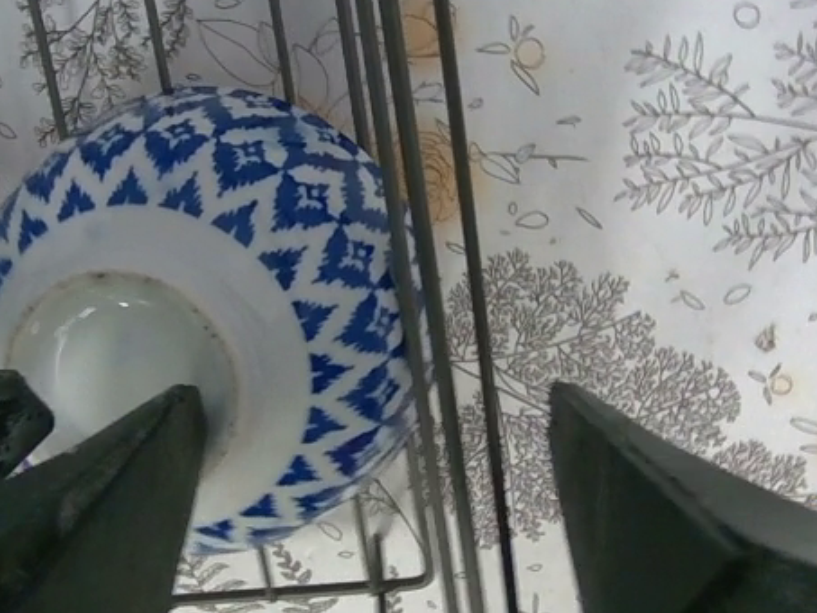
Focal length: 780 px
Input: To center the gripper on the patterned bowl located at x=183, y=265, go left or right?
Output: left
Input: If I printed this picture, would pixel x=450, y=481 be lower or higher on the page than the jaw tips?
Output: lower
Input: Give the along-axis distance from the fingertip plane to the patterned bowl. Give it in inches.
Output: 0.8 inches
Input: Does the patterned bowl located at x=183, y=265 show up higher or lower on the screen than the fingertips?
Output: higher
